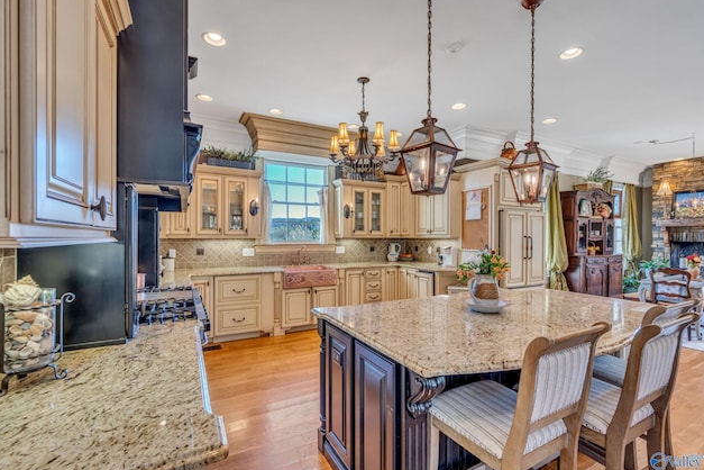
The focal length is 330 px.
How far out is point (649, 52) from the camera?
2918 millimetres

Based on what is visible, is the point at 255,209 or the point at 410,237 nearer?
the point at 255,209

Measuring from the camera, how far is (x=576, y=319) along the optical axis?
1.89 meters

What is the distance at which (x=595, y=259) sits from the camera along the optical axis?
5.98m

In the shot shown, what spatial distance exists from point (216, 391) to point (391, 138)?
2828mm

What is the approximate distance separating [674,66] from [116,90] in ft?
14.9

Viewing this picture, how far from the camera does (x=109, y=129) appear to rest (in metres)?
1.21

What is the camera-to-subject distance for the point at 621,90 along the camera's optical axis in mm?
3681

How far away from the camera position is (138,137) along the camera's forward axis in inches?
54.5

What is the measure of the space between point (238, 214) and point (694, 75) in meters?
5.37

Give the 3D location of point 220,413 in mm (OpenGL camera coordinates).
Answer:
(-1031, -1396, -2616)

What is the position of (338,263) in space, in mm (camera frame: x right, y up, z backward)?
(-222, -471, -5466)

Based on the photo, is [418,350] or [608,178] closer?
[418,350]

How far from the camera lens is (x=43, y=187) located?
0.65 m

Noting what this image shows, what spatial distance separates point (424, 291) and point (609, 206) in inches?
180

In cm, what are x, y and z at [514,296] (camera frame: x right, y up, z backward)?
(130, -49, -264)

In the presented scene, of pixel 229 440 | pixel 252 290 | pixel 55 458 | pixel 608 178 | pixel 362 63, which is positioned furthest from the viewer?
pixel 608 178

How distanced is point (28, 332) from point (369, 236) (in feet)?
15.1

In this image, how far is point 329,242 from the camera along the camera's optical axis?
5.42 meters

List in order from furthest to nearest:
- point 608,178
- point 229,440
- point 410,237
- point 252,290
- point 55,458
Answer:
point 608,178 > point 410,237 > point 252,290 > point 229,440 > point 55,458

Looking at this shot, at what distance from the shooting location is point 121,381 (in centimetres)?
111

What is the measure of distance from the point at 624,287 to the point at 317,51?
306 inches

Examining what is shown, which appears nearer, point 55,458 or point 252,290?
point 55,458
